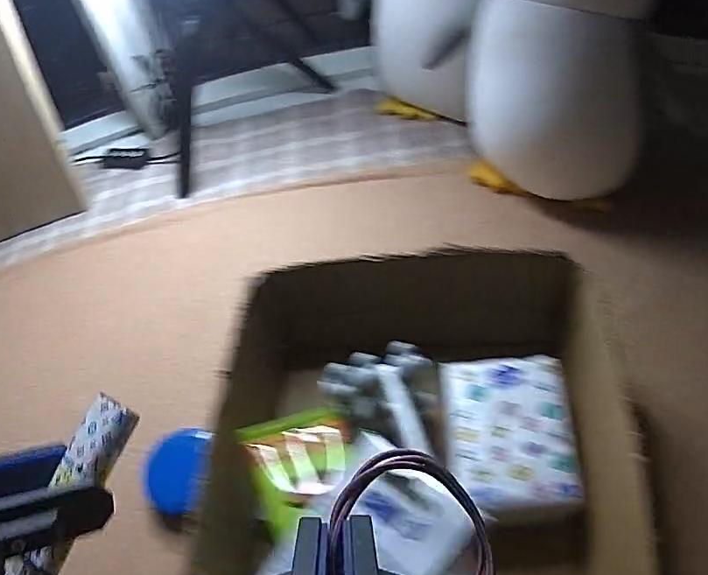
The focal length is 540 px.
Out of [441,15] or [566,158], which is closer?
[566,158]

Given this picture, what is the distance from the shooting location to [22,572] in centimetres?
14.0

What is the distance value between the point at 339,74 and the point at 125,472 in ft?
1.42

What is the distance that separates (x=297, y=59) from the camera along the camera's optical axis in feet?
1.62

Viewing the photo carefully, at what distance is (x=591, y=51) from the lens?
0.887ft

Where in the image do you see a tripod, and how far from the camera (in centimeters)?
[184, 79], 41.7 centimeters

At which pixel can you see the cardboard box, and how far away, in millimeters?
(603,347), 216 millimeters

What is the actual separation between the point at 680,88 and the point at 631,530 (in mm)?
498

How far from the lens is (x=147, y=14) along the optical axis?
0.47 m

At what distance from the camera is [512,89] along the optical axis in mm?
310

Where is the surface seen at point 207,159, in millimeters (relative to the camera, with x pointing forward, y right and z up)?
(490, -134, 124)

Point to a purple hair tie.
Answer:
[418, 487]

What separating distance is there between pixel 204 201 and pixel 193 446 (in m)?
0.23

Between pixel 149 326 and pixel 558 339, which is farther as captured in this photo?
pixel 149 326

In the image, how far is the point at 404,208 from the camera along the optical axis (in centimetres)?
38.4

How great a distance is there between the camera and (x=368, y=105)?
502mm

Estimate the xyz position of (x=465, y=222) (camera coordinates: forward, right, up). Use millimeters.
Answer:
(366, 75, 46)

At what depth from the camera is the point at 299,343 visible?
1.008 feet

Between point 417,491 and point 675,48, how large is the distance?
2.034 ft

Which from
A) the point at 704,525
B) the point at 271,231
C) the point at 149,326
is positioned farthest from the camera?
the point at 271,231
